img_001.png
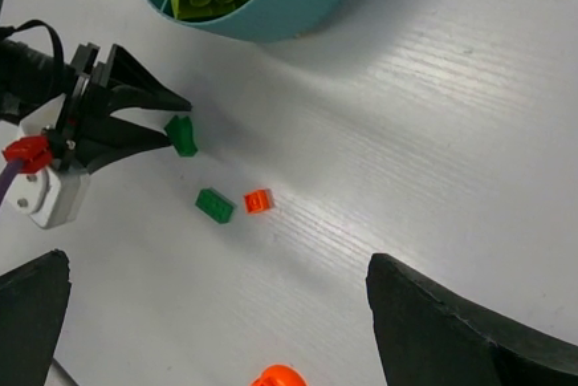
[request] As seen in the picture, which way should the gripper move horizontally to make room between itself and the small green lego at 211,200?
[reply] Right.
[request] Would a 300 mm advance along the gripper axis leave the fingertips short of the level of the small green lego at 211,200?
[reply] No.
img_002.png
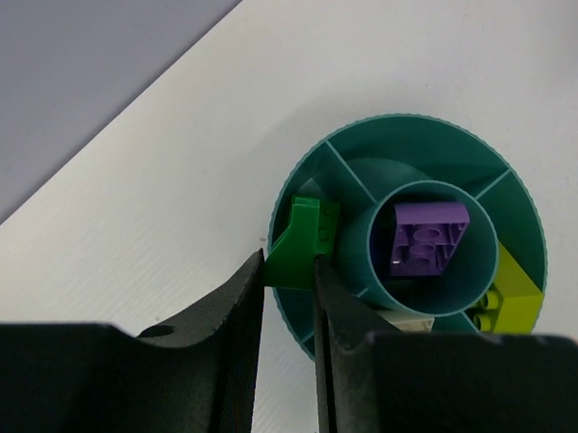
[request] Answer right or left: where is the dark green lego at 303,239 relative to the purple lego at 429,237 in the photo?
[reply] Left.
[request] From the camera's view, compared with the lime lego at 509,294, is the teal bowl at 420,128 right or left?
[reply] Left.
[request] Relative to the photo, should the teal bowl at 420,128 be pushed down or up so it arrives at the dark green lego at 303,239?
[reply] Down.
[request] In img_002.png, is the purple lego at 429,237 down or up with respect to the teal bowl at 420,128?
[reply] Down.
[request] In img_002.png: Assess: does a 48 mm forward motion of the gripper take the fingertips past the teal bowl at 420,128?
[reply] No.
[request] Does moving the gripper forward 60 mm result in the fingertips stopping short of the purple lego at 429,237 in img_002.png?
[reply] No.
